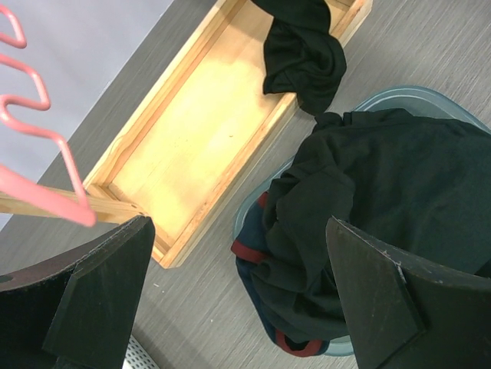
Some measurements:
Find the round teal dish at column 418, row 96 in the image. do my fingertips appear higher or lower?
lower
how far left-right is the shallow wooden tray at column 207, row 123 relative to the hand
7 cm left
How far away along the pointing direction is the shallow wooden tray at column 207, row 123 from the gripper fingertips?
37 cm
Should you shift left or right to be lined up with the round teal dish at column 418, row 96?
right
